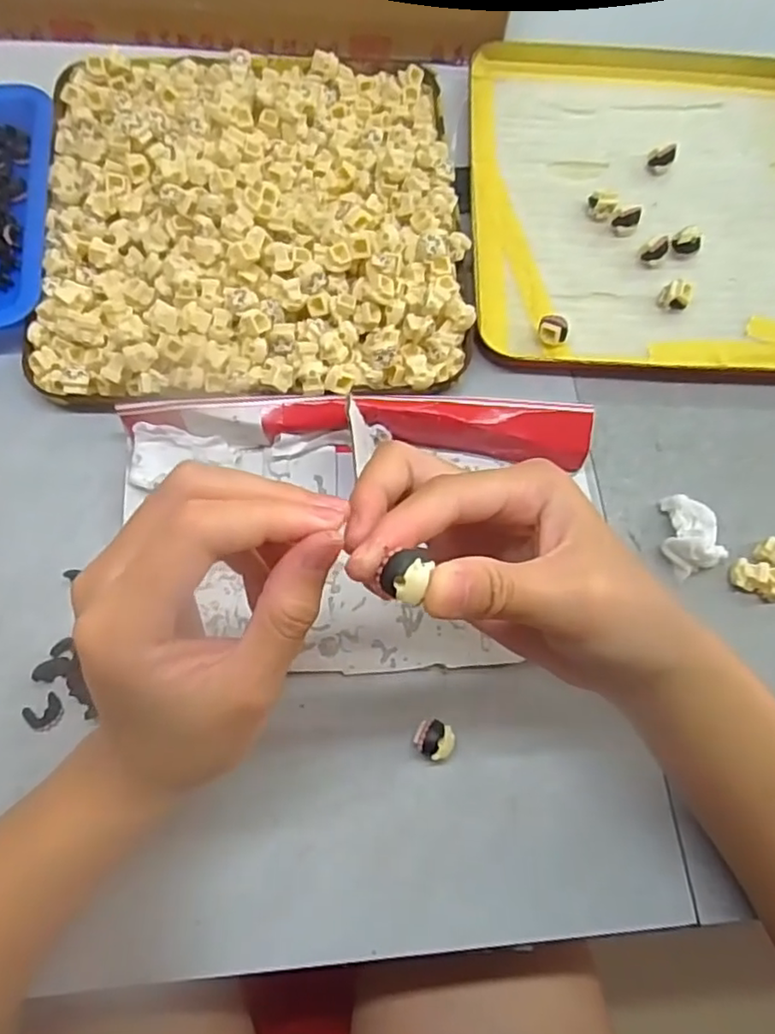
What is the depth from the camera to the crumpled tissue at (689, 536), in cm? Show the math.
Opposite edges: (675, 494), (700, 571)
Real size across the line of sight ≈ 4.0 cm
Apparent size = √((700 - 675)² + (571 - 494)²) = 81 px
Focal length ≈ 630 px
Distance = focal length × real size / apparent size = 630 × 4.0 / 81 = 31.1 cm
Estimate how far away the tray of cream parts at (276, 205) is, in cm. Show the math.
Opposite edges: (44, 243), (470, 243)
Real size across the line of sight ≈ 24.5 cm
Apparent size = 470 - 44 = 426 px
Distance = focal length × real size / apparent size = 630 × 24.5 / 426 = 36.2 cm
